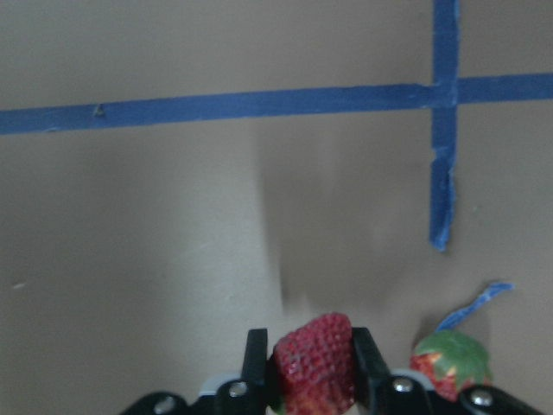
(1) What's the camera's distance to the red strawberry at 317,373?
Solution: About 128 mm.
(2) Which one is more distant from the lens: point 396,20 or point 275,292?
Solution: Point 275,292.
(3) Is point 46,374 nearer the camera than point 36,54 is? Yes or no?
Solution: No.
